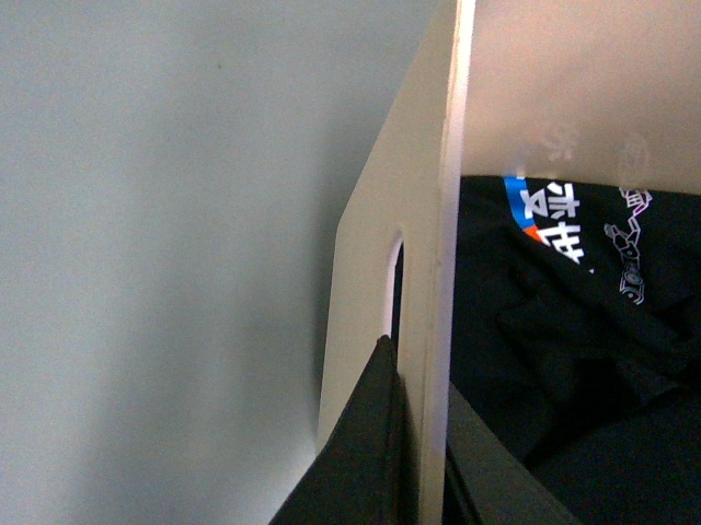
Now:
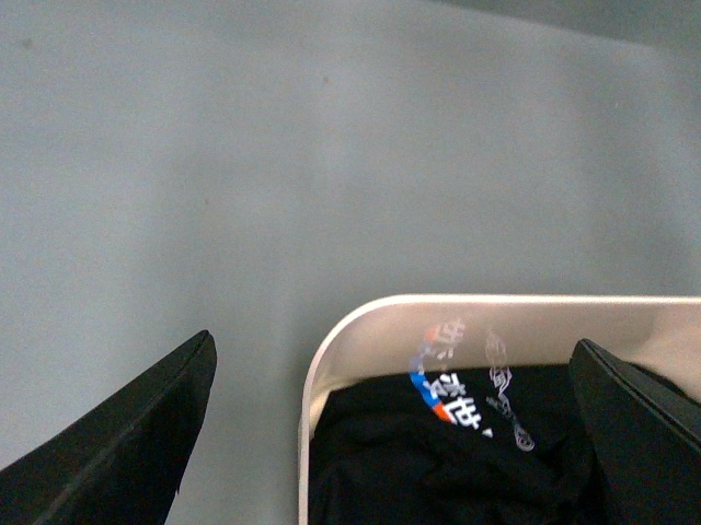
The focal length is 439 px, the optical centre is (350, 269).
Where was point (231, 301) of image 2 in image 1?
[260, 174]
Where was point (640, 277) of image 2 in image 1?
out of view
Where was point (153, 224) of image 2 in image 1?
[169, 83]
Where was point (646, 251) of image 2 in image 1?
out of view
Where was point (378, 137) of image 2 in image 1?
out of view
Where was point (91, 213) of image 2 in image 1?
[95, 67]
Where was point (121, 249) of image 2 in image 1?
[132, 110]
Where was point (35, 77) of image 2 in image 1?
out of view
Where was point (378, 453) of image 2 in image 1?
hidden
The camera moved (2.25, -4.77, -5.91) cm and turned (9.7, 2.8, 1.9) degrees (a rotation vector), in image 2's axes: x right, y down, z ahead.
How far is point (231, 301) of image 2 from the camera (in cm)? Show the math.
Match in image 1: (260, 174)
Lens distortion: small
Without the rotation = (260, 174) rotated by (-9.7, -2.8, -1.9) degrees = (238, 252)
Parallax in y = 252 − 301 = -49 px
Pixels from centre = 252 − 269 = -17 px
Depth = (focal length × move down − pixels from centre × move ahead) / parallax = (439 × (-4.77) − (-17) × (-5.91)) / (-49) = (-2094.03 − 100.47) / (-49) = -2194.5 / (-49) = 44.8 cm
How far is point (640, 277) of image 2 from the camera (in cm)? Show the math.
Match in image 1: out of view, so can't triangulate
Depth ≈ 56.1 cm
